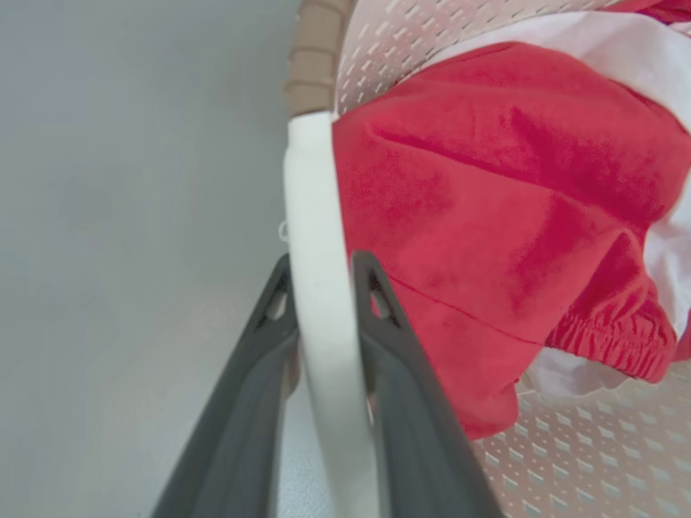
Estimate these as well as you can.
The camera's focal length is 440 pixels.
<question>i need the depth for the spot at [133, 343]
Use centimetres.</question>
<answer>approx. 22.3 centimetres</answer>
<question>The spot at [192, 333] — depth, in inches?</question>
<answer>approx. 9.0 inches</answer>
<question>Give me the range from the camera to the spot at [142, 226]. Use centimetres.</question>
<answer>approx. 21.7 centimetres</answer>
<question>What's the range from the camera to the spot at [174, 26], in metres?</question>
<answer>approx. 0.208 metres</answer>
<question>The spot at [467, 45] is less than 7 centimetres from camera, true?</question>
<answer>no</answer>
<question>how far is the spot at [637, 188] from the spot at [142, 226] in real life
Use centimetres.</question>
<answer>approx. 22.0 centimetres</answer>
